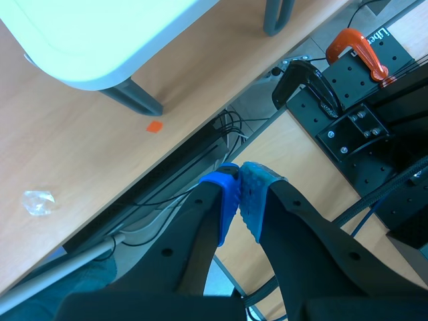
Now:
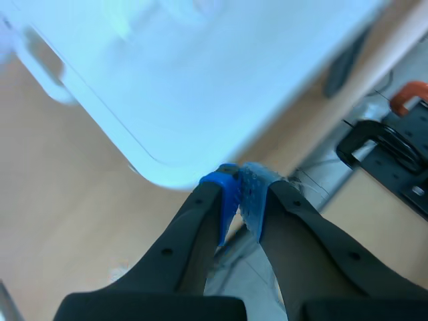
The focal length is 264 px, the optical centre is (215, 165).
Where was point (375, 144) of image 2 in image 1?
[303, 86]
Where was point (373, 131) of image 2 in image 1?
[304, 74]
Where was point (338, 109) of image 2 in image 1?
[276, 49]
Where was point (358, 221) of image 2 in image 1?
[276, 159]
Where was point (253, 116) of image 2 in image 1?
[166, 12]
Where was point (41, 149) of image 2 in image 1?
out of view
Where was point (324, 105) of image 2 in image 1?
[264, 42]
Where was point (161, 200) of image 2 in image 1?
[85, 123]
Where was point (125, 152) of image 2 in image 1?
[16, 34]
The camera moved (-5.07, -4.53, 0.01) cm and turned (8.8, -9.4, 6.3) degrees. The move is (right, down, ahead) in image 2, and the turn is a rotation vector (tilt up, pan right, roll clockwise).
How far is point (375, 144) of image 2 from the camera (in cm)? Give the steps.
Match in image 1: (303, 86)
Lens distortion: small
Corrected for the turn = (303, 86) rotated by (-8.8, 9.4, -6.3) degrees = (342, 113)
Disparity in x = 342 − 375 = -33 px
Pixels from centre = 342 − 215 = 127 px
Depth = (focal length × move right − pixels from centre × move ahead) / disparity = (264 × (-5.07) − 127 × 0.01) / (-33) = (-1338.48 − 1.27) / (-33) = -1339.75 / (-33) = 40.6 cm
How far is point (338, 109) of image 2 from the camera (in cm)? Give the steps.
Match in image 1: (276, 49)
Lens distortion: small
Corrected for the turn = (276, 49) rotated by (-8.8, 9.4, -6.3) degrees = (308, 82)
Disparity in x = 308 − 338 = -30 px
Pixels from centre = 308 − 215 = 93 px
Depth = (focal length × move right − pixels from centre × move ahead) / disparity = (264 × (-5.07) − 93 × 0.01) / (-30) = (-1338.48 − 0.93) / (-30) = -1339.41 / (-30) = 44.6 cm
